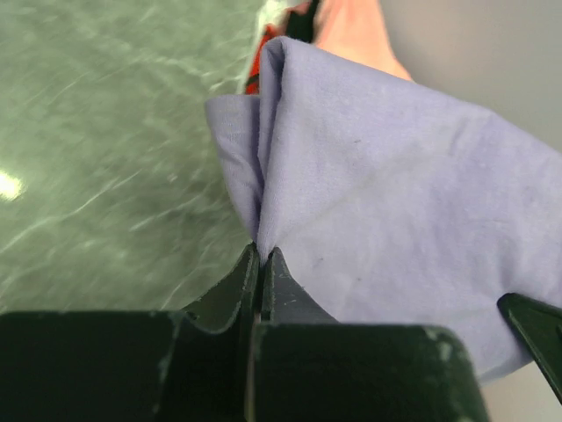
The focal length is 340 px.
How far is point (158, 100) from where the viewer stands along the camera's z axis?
34.8 cm

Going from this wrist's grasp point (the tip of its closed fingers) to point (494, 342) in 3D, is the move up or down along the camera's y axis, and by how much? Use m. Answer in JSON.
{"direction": "down", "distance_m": 0.076}

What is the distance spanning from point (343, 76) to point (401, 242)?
0.11 m

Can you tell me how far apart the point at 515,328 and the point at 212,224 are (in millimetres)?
294

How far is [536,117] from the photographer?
480mm

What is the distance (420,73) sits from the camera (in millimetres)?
483

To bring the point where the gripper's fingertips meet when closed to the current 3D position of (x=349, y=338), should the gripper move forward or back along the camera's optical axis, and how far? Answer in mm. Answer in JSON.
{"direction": "back", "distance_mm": 117}

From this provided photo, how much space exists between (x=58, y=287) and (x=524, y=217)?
372 mm

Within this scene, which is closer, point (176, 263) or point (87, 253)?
point (87, 253)

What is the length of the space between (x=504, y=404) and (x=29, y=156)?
911 mm

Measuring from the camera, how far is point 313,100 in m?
0.15

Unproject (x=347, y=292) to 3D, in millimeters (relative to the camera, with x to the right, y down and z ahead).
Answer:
(41, 47, 207)

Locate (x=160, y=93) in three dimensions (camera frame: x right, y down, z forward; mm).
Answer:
(-122, -122, 349)

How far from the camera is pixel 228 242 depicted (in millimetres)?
406

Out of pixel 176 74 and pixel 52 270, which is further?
pixel 176 74

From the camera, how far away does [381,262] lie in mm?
213

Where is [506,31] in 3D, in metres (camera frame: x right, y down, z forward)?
(0.260, -0.209, 0.390)

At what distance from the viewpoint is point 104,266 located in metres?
0.32

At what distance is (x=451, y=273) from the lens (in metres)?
0.24

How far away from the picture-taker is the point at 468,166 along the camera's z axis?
22.5 centimetres

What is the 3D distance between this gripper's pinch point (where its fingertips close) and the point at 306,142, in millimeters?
54

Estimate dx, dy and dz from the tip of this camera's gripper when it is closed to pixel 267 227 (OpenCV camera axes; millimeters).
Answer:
(1, -12, -4)

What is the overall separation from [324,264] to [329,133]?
2.79 inches

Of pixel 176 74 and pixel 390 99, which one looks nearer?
pixel 390 99

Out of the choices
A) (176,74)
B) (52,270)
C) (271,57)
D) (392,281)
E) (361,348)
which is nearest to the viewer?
(361,348)

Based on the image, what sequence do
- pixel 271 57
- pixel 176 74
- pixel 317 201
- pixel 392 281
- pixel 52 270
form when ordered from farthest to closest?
pixel 176 74 > pixel 52 270 > pixel 392 281 > pixel 317 201 > pixel 271 57

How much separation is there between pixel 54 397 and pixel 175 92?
0.37 metres
